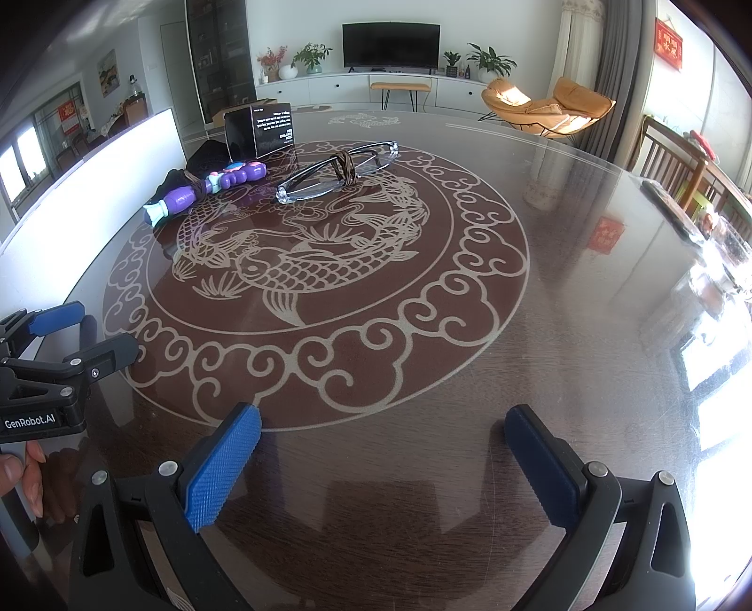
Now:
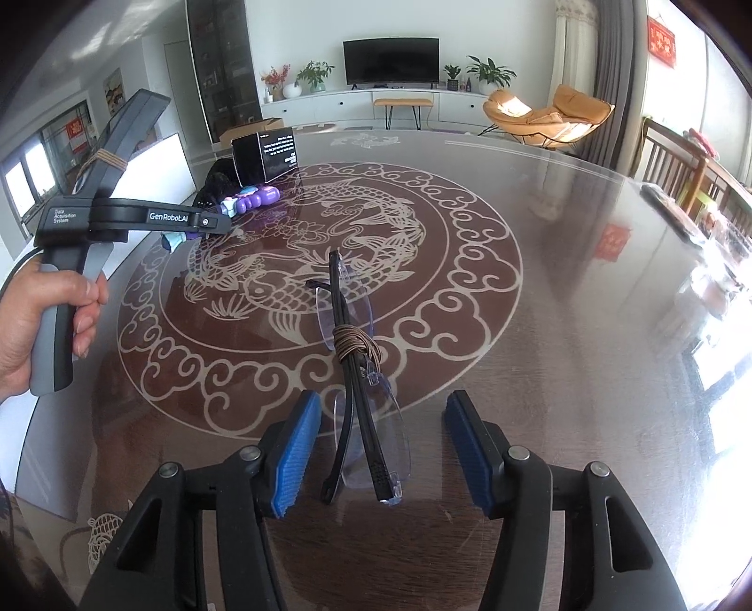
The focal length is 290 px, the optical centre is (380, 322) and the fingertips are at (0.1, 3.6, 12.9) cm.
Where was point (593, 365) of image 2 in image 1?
[601, 356]
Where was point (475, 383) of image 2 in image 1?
[484, 370]
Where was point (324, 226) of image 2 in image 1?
[322, 203]
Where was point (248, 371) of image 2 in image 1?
[240, 354]
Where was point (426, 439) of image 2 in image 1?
[433, 430]
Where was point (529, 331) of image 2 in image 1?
[538, 318]
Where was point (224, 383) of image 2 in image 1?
[214, 368]
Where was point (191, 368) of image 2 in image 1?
[178, 351]
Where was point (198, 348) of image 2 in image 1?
[187, 329]
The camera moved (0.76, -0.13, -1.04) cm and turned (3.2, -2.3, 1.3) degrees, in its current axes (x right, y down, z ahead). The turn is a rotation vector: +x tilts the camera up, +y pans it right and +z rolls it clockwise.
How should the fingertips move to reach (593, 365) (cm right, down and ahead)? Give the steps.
In image 1: (601, 356)
Lens distortion: too large to triangulate
Estimated depth ≈ 13.3 cm
Right of the camera ≈ 12.2 cm
Down from the camera ≈ 2.5 cm
From the fingertips = (right, down, depth) - fingertips = (12.2, 2.5, 13.3) - (0.1, 3.6, 12.9) = (12.1, -1.1, 0.4) cm
Between the fingers? no
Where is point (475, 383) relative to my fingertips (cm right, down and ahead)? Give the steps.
In image 1: (484, 370)
Lens distortion: small
With the camera's turn undone = (484, 370) rotated by (-3.2, 2.3, -1.3) degrees = (500, 385)
Shift in x = 500 - 475 = 25 px
Pixels from centre = 500 - 380 = 120 px
Depth = (focal length · move right - pixels from centre · move ahead) / shift = (290 · 0.76 - 120 · (-1.04)) / 25 = (220.4 - (-124.8)) / 25 = 345.2 / 25 = 13.8 cm
Right of the camera ≈ 4.7 cm
Down from the camera ≈ 3.0 cm
From the fingertips = (right, down, depth) - fingertips = (4.7, 3.0, 13.8) - (0.1, 3.6, 12.9) = (4.6, -0.6, 0.9) cm
Between the fingers? maybe
